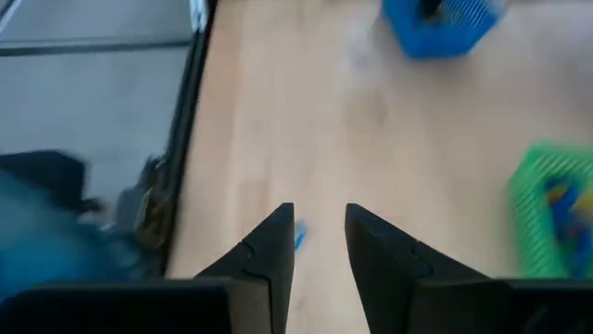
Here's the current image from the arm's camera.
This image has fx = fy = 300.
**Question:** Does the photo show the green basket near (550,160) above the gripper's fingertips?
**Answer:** Yes.

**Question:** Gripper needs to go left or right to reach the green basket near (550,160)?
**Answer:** Should be right.

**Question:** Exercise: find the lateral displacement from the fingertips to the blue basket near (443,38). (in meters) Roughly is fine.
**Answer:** 0.18 m right to line up with the blue basket near (443,38).

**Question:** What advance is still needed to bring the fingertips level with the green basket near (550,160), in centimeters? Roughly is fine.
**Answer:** 17 cm forward.

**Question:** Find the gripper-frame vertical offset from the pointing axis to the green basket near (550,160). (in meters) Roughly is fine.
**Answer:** In the gripper frame, the vertical correction needed to align with the green basket near (550,160) is 0.04 m down.

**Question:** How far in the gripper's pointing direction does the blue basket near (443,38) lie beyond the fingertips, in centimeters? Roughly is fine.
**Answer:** 31 cm.

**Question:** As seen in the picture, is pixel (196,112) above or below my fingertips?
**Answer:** In the picture, pixel (196,112) is above the fingertips.

